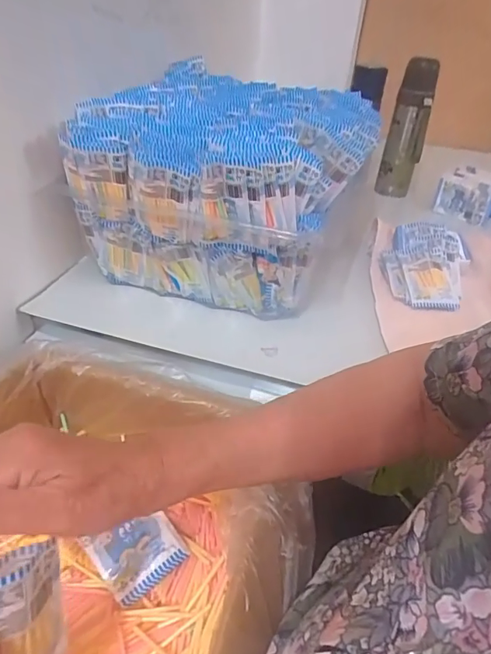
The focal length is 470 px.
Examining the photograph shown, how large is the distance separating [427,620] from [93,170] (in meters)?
0.491

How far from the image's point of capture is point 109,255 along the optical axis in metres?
0.592

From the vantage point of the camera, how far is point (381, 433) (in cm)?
32.1

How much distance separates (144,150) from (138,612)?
43.3cm

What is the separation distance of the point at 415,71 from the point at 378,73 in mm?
67

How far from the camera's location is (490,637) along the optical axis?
0.594 feet

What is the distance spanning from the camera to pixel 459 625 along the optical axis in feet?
0.645

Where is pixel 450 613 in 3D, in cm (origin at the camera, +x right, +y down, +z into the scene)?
(8.9, 12.4, 20.1)

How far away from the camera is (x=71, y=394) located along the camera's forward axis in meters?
0.480

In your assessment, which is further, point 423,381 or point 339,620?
point 423,381

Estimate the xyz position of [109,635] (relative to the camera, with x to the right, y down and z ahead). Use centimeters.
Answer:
(-11.0, 24.9, 37.6)

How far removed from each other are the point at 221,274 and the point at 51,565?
360mm

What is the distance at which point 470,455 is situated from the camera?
24.8 centimetres

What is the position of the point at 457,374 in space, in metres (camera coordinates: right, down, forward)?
(0.133, 0.030, 0.293)

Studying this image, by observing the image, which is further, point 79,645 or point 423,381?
point 79,645

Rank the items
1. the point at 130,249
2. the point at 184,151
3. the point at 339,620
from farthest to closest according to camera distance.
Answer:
the point at 130,249, the point at 184,151, the point at 339,620

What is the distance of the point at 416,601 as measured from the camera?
22.4 cm

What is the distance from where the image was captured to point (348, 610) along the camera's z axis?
0.249m

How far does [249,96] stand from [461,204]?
0.463m

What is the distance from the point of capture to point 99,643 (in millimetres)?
370

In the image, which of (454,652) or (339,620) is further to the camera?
(339,620)

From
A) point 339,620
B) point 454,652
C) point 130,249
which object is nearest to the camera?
point 454,652

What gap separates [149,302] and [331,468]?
35.5 cm
